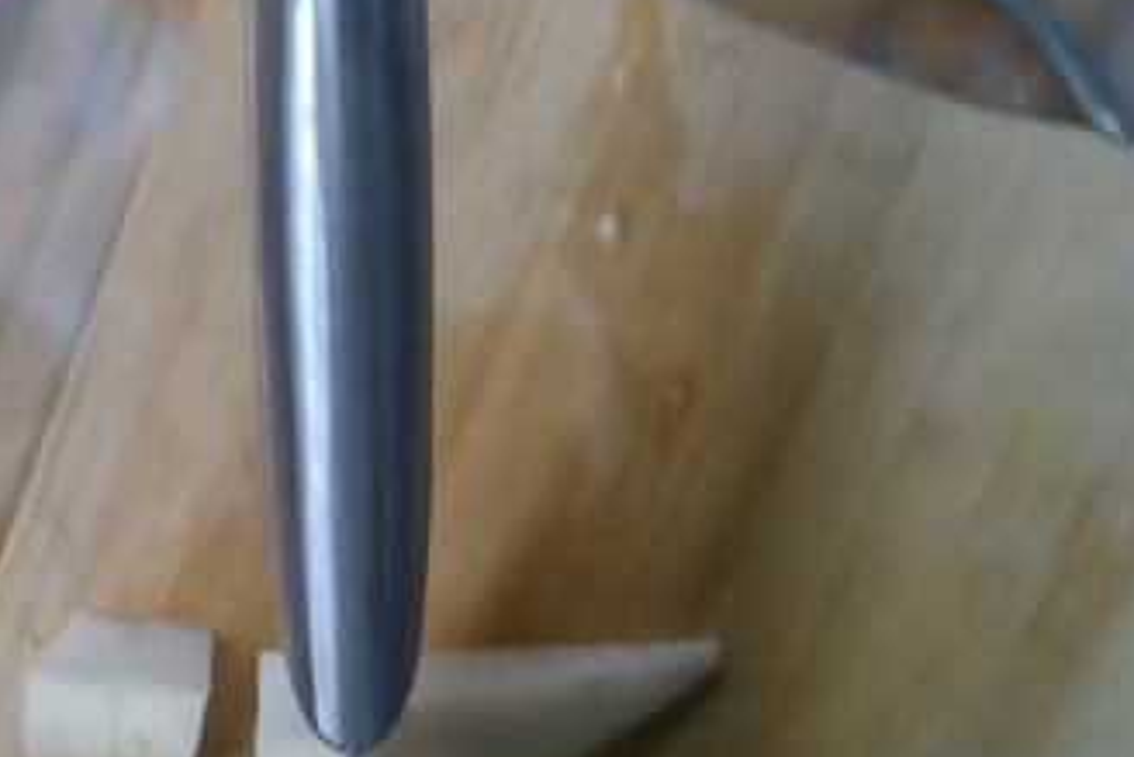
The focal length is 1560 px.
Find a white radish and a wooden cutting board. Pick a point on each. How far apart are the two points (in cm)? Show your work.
White radish: at (115, 696), depth ≈ 29.3 cm
Wooden cutting board: at (883, 426), depth ≈ 31.2 cm
Difference across the image ≈ 15.8 cm
Depth difference = 31.2 - 29.3 = 1.9 cm
Distance = √(difference across the image² + depth difference²) = √(15.8² + 1.9²) = 15.9 cm
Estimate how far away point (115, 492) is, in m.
0.316
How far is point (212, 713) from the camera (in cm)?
32.3
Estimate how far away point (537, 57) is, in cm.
30.0
